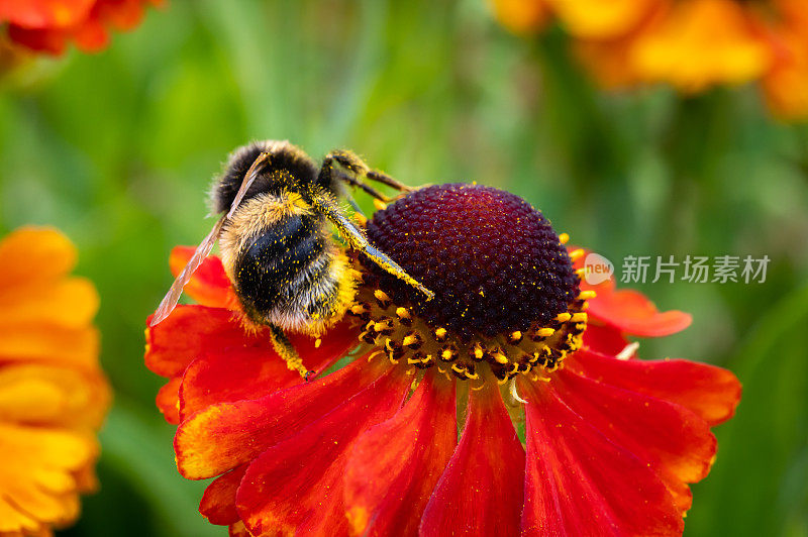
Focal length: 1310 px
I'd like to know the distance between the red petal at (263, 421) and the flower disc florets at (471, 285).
1.7 cm
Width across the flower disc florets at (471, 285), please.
1.6 cm
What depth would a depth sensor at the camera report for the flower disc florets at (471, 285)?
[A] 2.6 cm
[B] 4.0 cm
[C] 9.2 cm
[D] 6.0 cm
[C] 9.2 cm
